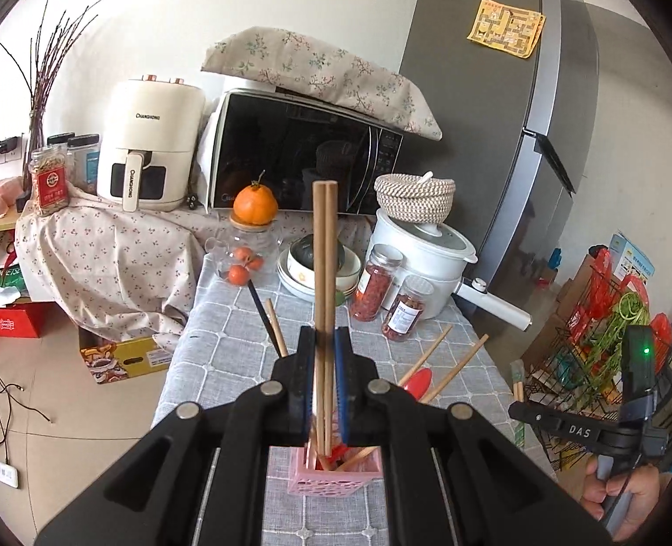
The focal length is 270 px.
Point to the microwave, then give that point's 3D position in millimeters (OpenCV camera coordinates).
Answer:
(300, 152), at (-74, -259, 538)

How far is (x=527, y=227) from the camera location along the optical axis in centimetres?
62.0

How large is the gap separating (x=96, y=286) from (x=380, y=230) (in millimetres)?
631

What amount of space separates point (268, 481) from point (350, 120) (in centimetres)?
66.3

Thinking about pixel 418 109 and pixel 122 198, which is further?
pixel 418 109

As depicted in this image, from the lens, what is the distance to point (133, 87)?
31.8cm

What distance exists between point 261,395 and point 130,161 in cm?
51.2

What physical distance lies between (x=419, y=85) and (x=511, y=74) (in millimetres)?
349

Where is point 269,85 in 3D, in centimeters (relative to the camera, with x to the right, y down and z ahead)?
(-12.1, -34.9, 40.6)

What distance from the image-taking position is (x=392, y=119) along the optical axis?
56.2cm

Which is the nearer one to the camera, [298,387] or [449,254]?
[298,387]

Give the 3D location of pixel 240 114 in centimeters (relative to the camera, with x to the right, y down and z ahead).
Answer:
(-17.8, -29.8, 42.4)

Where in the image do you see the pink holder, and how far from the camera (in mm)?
(336, 483), 198 mm

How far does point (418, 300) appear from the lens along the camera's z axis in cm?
45.3

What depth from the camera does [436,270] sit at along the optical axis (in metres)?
0.491

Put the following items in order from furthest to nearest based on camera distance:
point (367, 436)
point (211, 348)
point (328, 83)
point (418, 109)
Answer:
point (418, 109) → point (328, 83) → point (211, 348) → point (367, 436)

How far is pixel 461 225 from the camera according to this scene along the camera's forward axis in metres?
0.709

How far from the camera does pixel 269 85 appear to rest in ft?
1.332

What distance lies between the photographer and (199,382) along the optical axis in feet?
1.007
